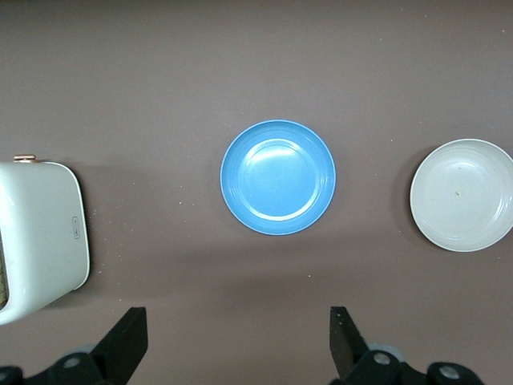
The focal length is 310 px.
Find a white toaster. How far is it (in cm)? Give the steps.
Location: (43, 246)
Edges: (44, 161), (44, 305)
Size in the image = 305 - 161 = 144 px
True size ≈ 22.3 cm
Distance from the camera = focal length · true size / size in the image = 310 · 22.3 / 144 = 48.0 cm
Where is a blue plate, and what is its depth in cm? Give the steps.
Location: (278, 166)
Edges: (220, 177), (335, 177)
Size in the image = 335 - 220 = 115 px
True size ≈ 19.7 cm
Distance from the camera = focal length · true size / size in the image = 310 · 19.7 / 115 = 53.1 cm
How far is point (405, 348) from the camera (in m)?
0.58
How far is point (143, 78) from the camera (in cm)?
54.7
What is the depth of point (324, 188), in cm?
54.2
